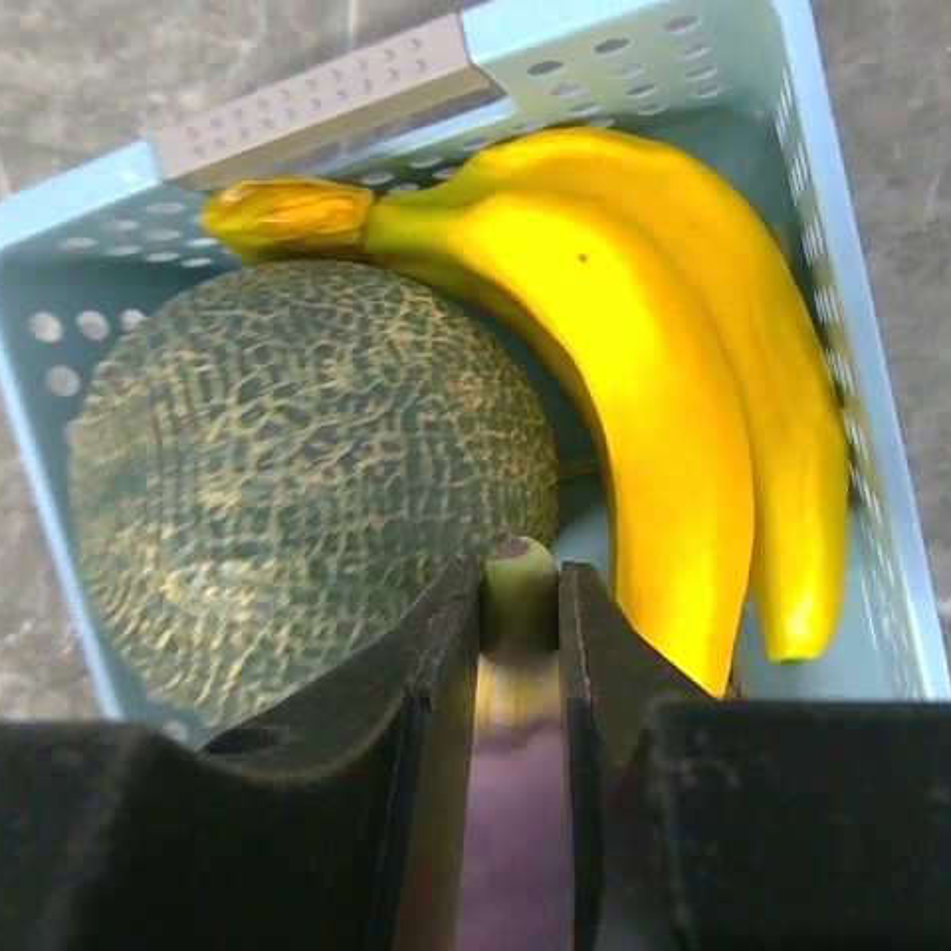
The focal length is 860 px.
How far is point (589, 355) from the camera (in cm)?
18.8
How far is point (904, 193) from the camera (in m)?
0.232
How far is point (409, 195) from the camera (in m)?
0.214
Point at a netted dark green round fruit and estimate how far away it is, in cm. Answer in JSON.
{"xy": [298, 456], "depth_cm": 16.6}
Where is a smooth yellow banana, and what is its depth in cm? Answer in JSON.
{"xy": [654, 357], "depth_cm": 18.5}
